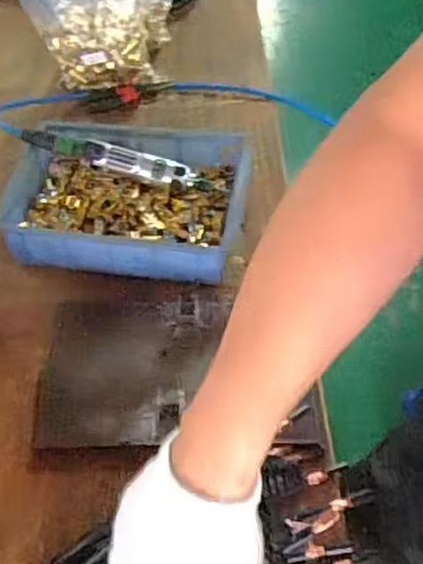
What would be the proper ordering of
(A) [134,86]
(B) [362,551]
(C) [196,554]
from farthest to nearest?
(A) [134,86]
(B) [362,551]
(C) [196,554]

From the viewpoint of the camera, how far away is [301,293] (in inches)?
15.06

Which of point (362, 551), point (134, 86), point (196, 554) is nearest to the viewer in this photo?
point (196, 554)

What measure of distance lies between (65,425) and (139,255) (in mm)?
216

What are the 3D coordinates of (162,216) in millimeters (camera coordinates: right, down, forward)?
(-64, -86, 777)

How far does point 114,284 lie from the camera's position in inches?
29.70

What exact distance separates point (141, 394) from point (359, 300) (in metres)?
0.342

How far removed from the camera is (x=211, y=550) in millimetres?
367

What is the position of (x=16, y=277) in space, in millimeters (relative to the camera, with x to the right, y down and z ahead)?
(-258, -6, 779)

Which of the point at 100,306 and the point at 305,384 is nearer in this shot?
the point at 305,384

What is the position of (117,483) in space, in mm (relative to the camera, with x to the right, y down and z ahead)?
(-94, 200, 607)

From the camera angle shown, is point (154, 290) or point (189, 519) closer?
point (189, 519)

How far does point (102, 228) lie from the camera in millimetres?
780

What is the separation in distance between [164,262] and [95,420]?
0.671 feet

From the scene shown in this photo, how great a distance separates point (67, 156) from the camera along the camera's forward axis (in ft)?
2.609

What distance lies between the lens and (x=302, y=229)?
38.1 cm

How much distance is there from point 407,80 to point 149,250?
41.6 cm

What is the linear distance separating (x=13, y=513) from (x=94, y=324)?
21.6 cm

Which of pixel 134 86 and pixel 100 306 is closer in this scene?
pixel 100 306

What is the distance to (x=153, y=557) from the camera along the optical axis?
368 millimetres

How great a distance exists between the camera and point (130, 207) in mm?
787

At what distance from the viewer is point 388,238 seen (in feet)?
1.220

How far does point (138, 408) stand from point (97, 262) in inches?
7.73
